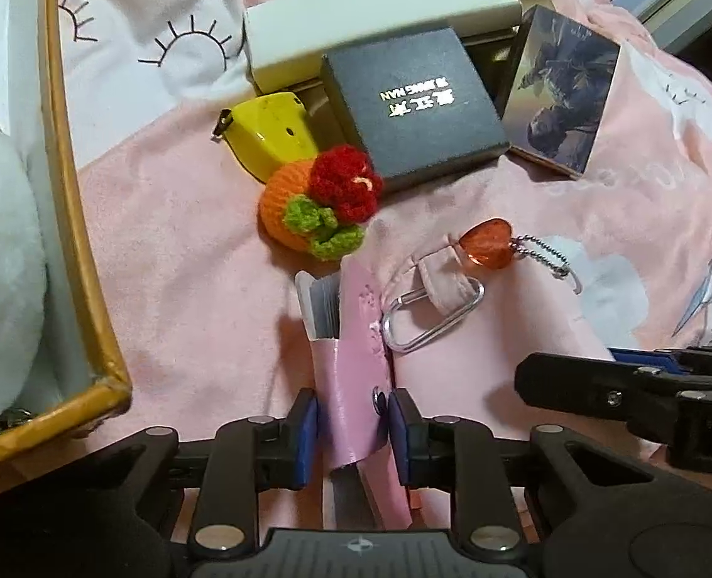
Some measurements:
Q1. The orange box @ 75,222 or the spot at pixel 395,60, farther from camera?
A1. The spot at pixel 395,60 lies farther out.

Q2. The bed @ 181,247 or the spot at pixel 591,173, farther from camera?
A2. The spot at pixel 591,173 lies farther out.

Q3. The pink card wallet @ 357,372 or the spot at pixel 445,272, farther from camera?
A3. The spot at pixel 445,272 lies farther out.

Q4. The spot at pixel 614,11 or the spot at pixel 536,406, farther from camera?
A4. The spot at pixel 614,11 lies farther out.

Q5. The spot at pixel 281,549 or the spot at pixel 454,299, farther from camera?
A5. The spot at pixel 454,299 lies farther out.

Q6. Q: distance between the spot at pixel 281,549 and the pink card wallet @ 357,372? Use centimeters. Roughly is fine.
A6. Somewhere around 9 centimetres.

